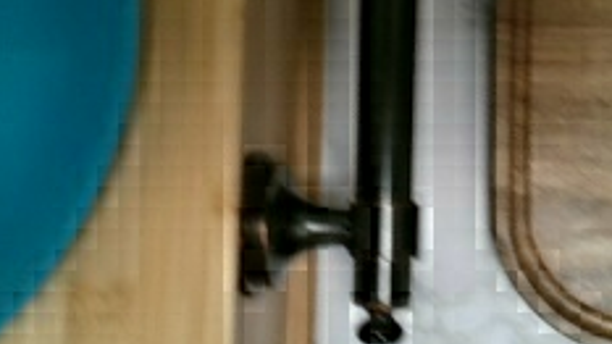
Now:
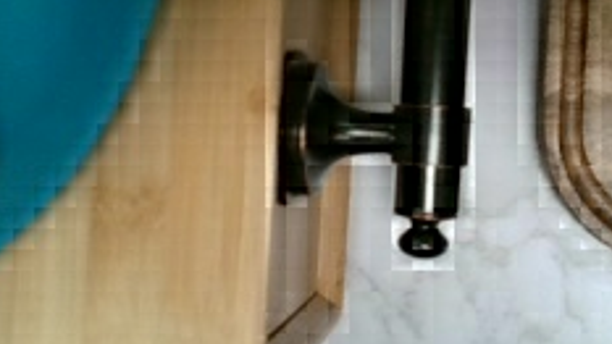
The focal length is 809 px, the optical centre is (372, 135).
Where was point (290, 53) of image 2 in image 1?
[249, 158]
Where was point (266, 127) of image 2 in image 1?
[227, 228]
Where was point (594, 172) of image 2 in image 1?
[543, 259]
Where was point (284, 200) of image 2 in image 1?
[248, 295]
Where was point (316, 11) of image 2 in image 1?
[280, 117]
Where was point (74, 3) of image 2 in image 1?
[55, 119]
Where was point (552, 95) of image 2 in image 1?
[502, 189]
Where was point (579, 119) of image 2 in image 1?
[527, 210]
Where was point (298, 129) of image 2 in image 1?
[259, 226]
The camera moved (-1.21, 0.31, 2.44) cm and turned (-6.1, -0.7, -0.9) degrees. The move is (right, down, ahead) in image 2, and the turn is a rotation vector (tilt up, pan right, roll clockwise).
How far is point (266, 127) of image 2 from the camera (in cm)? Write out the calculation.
Match in image 1: (227, 228)
Lens distortion: small
Without the rotation = (227, 228) rotated by (6.1, 0.7, 0.9) degrees = (237, 139)
Disparity in x = 237 - 266 = -29 px
Pixels from centre = 237 - 372 = -135 px
Depth = (focal length · move right - pixels from centre · move ahead) / disparity = (809 · (-1.21) - (-135) · 2.44) / (-29) = (-978.89 - (-329.4)) / (-29) = -649.49 / (-29) = 22.4 cm
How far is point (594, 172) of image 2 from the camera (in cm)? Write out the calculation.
Match in image 1: (543, 259)
Lens distortion: small
Without the rotation = (543, 259) rotated by (6.1, 0.7, 0.9) degrees = (550, 175)
Disparity in x = 550 - 594 = -44 px
Pixels from centre = 550 - 372 = 178 px
Depth = (focal length · move right - pixels from centre · move ahead) / disparity = (809 · (-1.21) - 178 · 2.44) / (-44) = (-978.89 - 434.32) / (-44) = -1413.21 / (-44) = 32.1 cm
